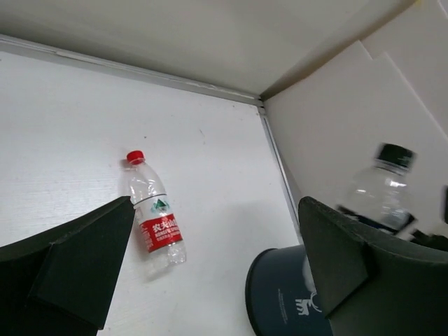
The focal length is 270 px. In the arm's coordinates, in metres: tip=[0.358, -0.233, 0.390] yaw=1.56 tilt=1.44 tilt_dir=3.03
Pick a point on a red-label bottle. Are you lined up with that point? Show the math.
Red-label bottle: pixel (155, 225)
Going straight down, the gripper lands at: (64, 279)
Gap right in the image ≈ 0.108 m
Gap up in the image ≈ 0.091 m
Image right, in the arm's axes = (cos(yaw), sin(yaw)) = (cos(1.56), sin(1.56)) = (0.011, 1.000)
Image up, in the arm's axes = (-sin(yaw), cos(yaw)) = (-1.000, 0.011)
Move = gap right × image right + gap up × image up = 0.108 × (0.011, 1.000) + 0.091 × (-1.000, 0.011) = (-0.090, 0.109) m
New position = tip + move = (0.358, -0.233) + (-0.090, 0.109) = (0.268, -0.124) m
Distance to move = √((-0.090)² + 0.109²) = 0.141 m
Lined up (within 0.02 m)? 0.141 ≥ 0.02, so no
